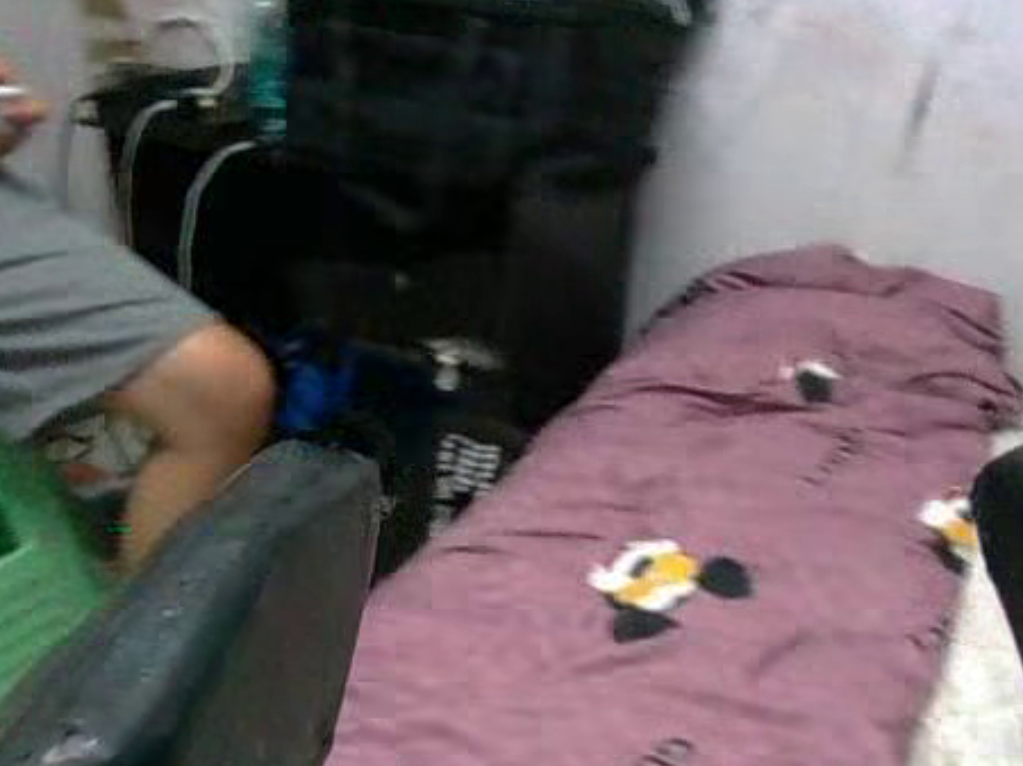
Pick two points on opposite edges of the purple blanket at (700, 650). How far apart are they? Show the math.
Real size: about 43.7 cm
Opposite edges: (402, 572), (921, 709)
Size in the image = sqrt((921 - 402)^2 + (709 - 572)^2) = 537 px
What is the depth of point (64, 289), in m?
0.907
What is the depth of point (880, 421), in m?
1.049
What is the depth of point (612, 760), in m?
0.602
